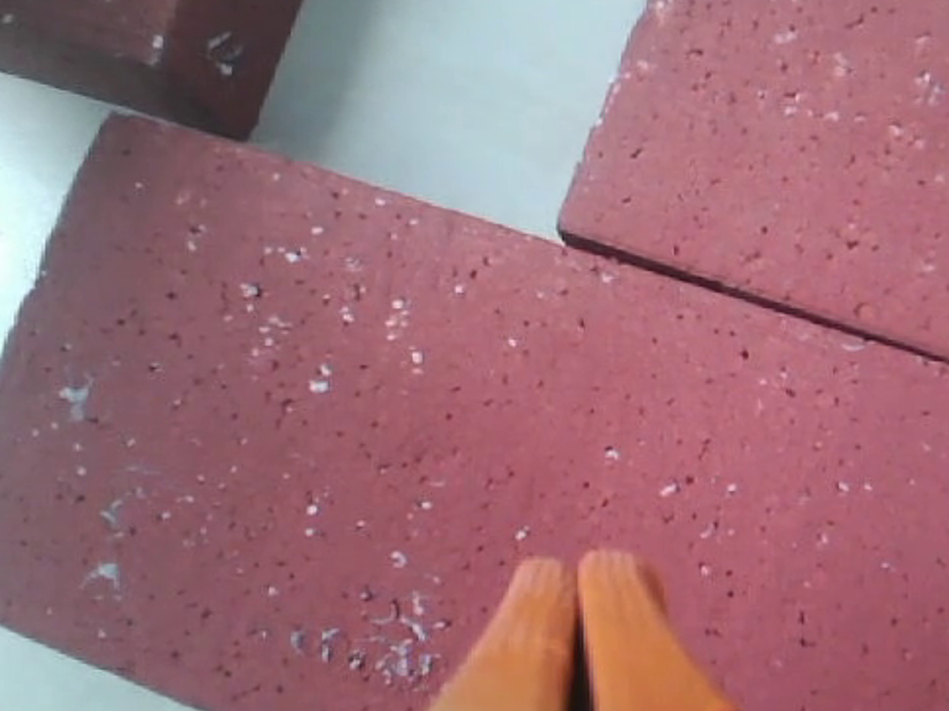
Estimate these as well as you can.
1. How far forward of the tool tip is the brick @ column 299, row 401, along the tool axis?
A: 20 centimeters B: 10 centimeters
B: 10 centimeters
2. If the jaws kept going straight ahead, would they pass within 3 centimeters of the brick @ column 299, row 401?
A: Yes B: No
B: No
